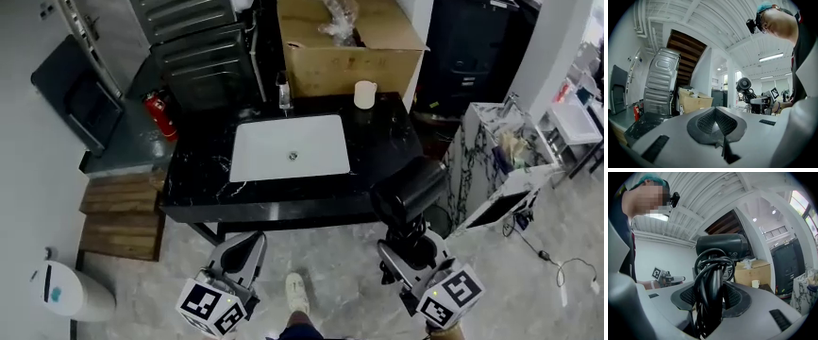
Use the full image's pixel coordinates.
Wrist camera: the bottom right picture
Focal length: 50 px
Q: what's the real distance pixel column 734, row 218 to pixel column 750, row 252
(Unit: feet) Roughly is fine.
A: 5 feet
Q: So how far away from us is pixel column 750, row 252 in this picture (feet)? Roughly is fine.
A: 7 feet
Q: What depth would a depth sensor at the camera report for pixel column 734, row 218 (feet)? Roughly is fine.
A: 5 feet
Q: what is distance of pixel column 682, row 220 to the camera
(Unit: feet) Roughly is fine.
A: 4 feet
